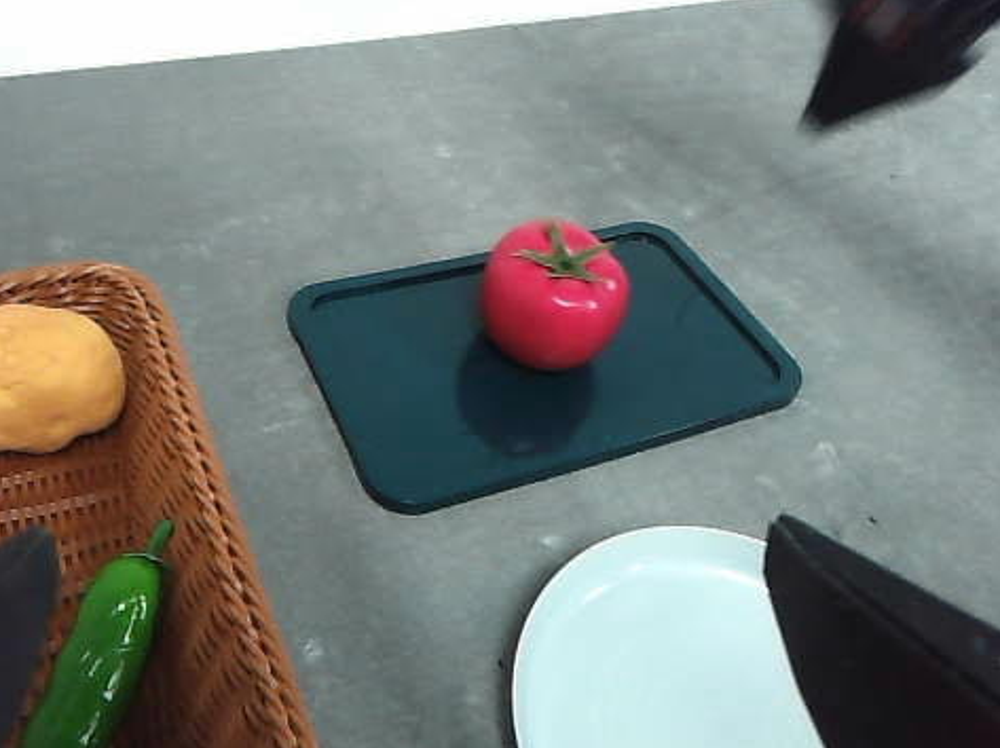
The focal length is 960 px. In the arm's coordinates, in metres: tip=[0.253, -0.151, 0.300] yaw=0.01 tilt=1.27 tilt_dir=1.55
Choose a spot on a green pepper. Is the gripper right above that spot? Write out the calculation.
Green pepper: pixel (94, 677)
Going straight down, the gripper lands: below the image
Error right in the image: about -0.095 m
Error up in the image: about 0.114 m
Image right, in the arm's axes = (cos(yaw), sin(yaw)) = (cos(0.01), sin(0.01)) = (1.000, 0.010)
Image up, in the arm's axes = (-sin(yaw), cos(yaw)) = (-0.010, 1.000)
Move = error right * image right + error up * image up = -0.095 * (1.000, 0.010) + 0.114 * (-0.010, 1.000) = (-0.096, 0.113) m
Goal = tip + move = (0.253, -0.151) + (-0.096, 0.113) = (0.157, -0.038) m
Length of the move = sqrt((-0.096)^2 + 0.113^2) = 0.148 m
Lined up (within 0.02 m)? 0.148 >= 0.02, so no
